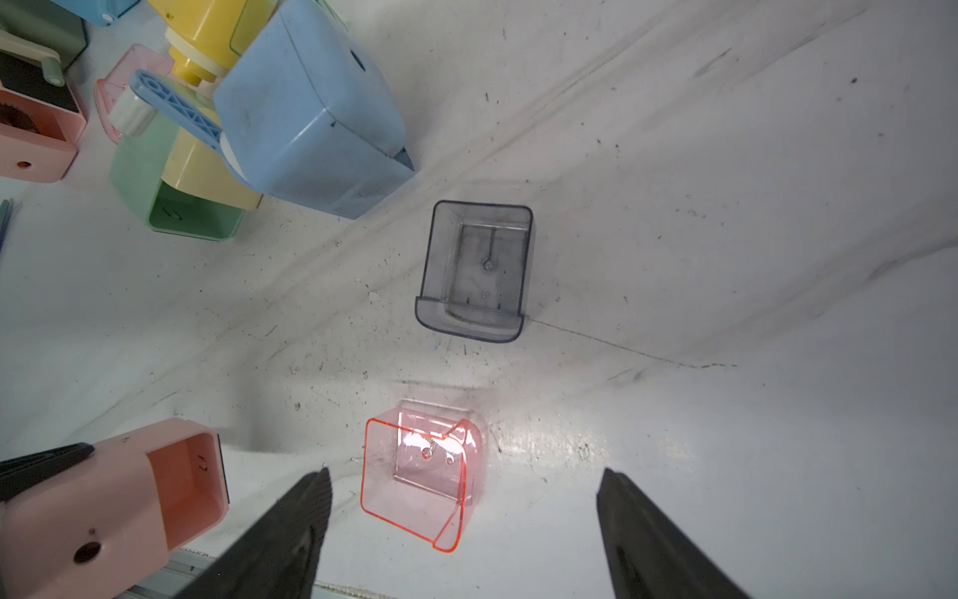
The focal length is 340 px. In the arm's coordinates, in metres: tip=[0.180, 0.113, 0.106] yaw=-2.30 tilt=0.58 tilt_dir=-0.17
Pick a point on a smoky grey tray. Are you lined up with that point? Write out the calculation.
Smoky grey tray: pixel (474, 269)
Spot straight below the gripper: (523, 402)
Offset right in the picture ≈ -0.027 m
Offset up in the picture ≈ 0.068 m
Picture right, in the arm's axes = (cos(yaw), sin(yaw)) = (cos(-2.30), sin(-2.30)) = (-0.666, -0.746)
Picture up, in the arm's axes = (-sin(yaw), cos(yaw)) = (0.746, -0.666)
Move = offset right × picture right + offset up × picture up = -0.027 × (-0.666, -0.746) + 0.068 × (0.746, -0.666) = (0.069, -0.025) m
Goal = tip + move = (0.180, 0.113) + (0.069, -0.025) = (0.249, 0.088) m
Distance to move = √(0.069² + (-0.025)²) = 0.073 m
Lined up (within 0.02 m)? 0.073 ≥ 0.02, so no
